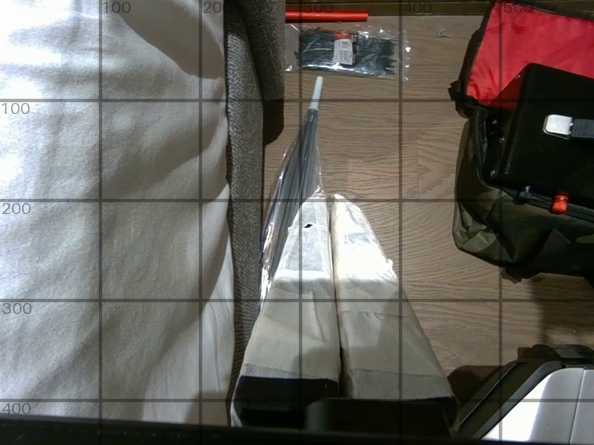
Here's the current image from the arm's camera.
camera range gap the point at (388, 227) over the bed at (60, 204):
21.3 inches.
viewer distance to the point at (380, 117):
28.3 inches.
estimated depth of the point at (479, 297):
25.3 inches.
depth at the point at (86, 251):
5.6 inches.
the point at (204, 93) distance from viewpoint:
10.9 inches.
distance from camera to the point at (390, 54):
29.2 inches.
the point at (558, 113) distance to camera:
21.3 inches.
